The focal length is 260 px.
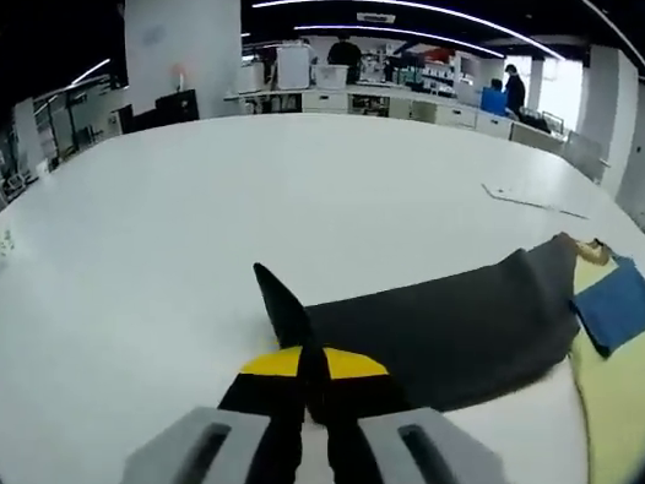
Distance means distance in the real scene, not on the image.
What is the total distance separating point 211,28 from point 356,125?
2.206m

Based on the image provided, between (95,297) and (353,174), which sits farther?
(353,174)

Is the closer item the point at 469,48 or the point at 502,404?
the point at 502,404

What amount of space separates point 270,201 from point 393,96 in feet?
7.097

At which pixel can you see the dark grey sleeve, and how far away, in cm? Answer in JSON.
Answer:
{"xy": [445, 320], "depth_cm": 18.4}

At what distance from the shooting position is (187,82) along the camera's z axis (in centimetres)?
176.3

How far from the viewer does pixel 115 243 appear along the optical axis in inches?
10.81

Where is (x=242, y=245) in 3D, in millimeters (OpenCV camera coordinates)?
(-87, 4, 271)

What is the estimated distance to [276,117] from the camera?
2.851 feet

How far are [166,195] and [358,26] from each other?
21.200 feet

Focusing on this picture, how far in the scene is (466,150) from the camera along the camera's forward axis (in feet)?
1.952

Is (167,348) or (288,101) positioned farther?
(288,101)

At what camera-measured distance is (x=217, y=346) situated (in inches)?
6.85

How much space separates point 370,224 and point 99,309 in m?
0.320

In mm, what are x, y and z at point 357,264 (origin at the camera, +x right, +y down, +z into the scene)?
(34, 21, 249)

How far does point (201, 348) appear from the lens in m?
0.171

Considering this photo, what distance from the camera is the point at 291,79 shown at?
1860 millimetres

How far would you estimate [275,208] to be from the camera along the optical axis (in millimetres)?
332
